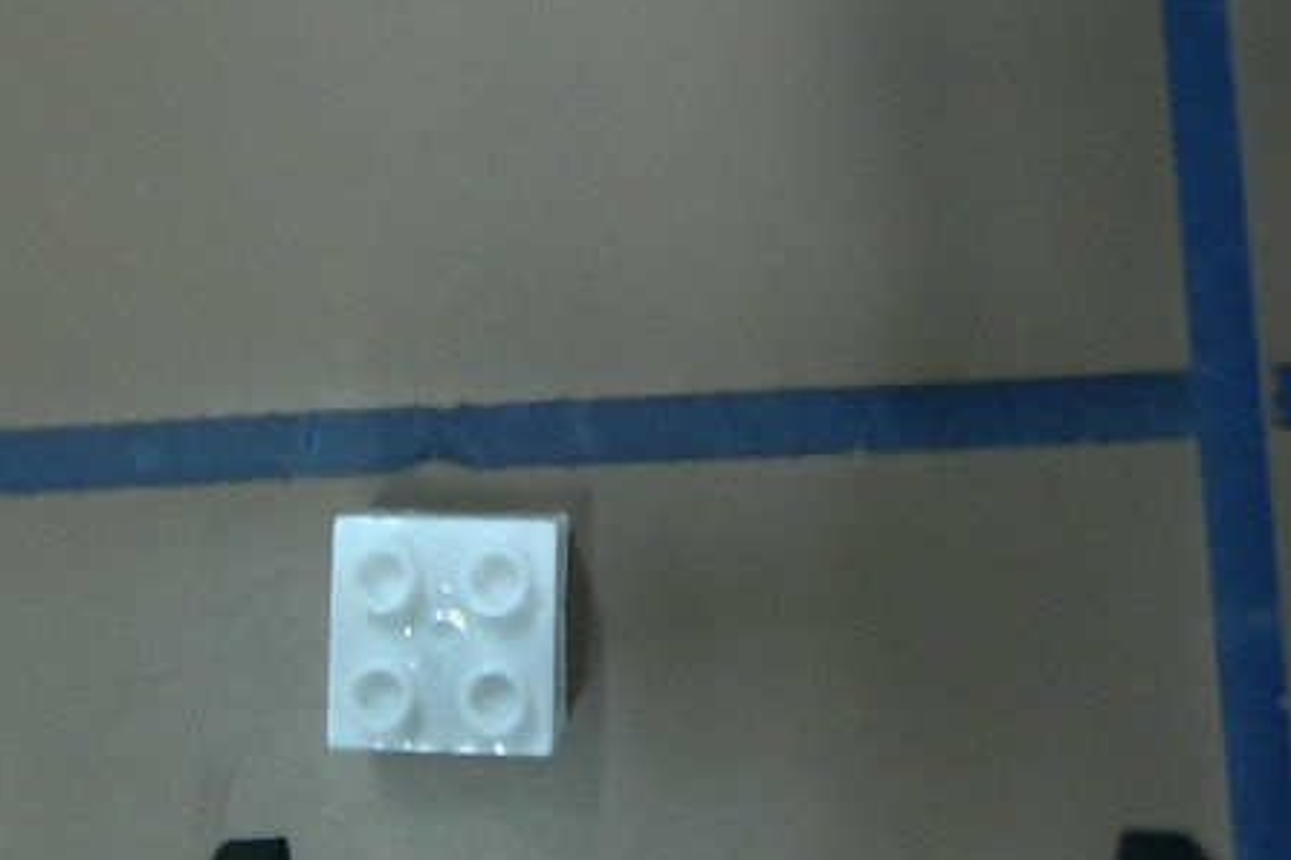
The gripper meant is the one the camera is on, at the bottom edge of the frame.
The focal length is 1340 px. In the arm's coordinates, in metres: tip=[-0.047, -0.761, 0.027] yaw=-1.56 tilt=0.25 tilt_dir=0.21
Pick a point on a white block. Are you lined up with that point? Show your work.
White block: at (447, 606)
Where the gripper would land: (707, 777)
Gap right in the image ≈ -0.037 m
Gap up in the image ≈ 0.028 m
Image right, in the arm's axes = (cos(yaw), sin(yaw)) = (cos(-1.56), sin(-1.56)) = (0.011, -1.000)
Image up, in the arm's axes = (-sin(yaw), cos(yaw)) = (1.000, 0.011)
Move = gap right · image right + gap up · image up = -0.037 · (0.011, -1.000) + 0.028 · (1.000, 0.011) = (0.028, 0.037) m
Goal = tip + move = (-0.047, -0.761) + (0.028, 0.037) = (-0.019, -0.724) m
Distance to move = √(0.028² + 0.037²) = 0.046 m
Lined up (within 0.02 m)? 0.046 ≥ 0.02, so no
